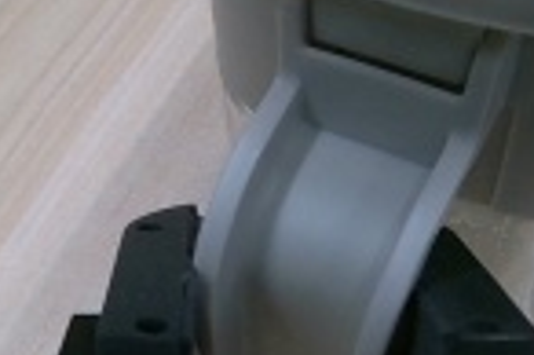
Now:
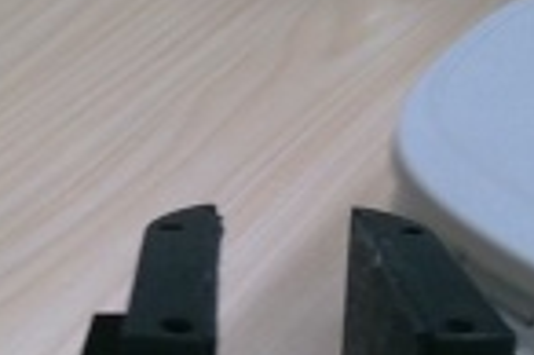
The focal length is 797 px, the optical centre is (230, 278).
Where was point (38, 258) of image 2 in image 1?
out of view
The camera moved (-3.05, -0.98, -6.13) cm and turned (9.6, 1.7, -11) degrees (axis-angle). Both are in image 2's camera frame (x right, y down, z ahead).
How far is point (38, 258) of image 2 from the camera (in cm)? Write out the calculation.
Match in image 1: out of view, so can't triangulate
Depth: about 27.4 cm
